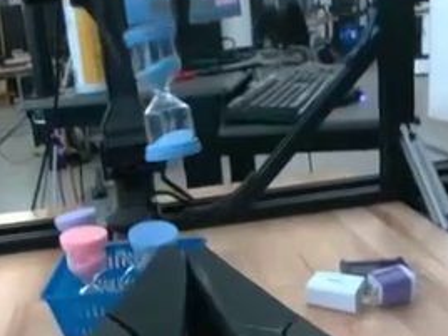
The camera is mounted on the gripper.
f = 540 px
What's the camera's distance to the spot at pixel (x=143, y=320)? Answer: Its depth is about 7.2 cm.
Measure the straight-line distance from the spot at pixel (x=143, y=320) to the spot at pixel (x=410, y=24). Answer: They're about 74.0 cm apart.
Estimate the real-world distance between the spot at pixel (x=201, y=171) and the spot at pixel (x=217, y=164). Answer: I'd say 3.5 cm.
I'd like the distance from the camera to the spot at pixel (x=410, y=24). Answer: 73.9 cm or so.
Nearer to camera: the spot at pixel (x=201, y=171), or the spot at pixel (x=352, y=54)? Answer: The spot at pixel (x=352, y=54) is the nearer one.
